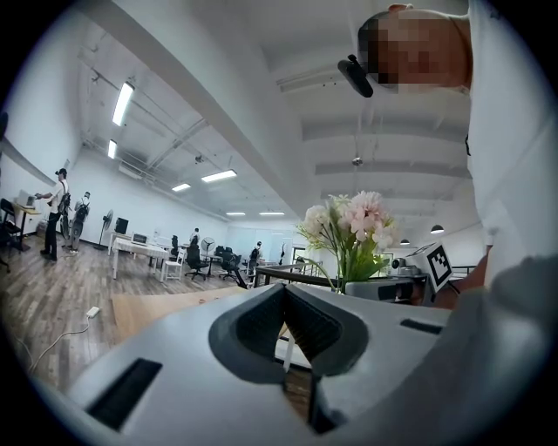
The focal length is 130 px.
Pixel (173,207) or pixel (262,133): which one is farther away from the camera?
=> Pixel (173,207).
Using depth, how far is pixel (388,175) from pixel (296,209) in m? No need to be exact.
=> 3.1 m.
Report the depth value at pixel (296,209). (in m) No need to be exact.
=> 2.9 m.
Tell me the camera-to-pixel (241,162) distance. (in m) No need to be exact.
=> 3.7 m.
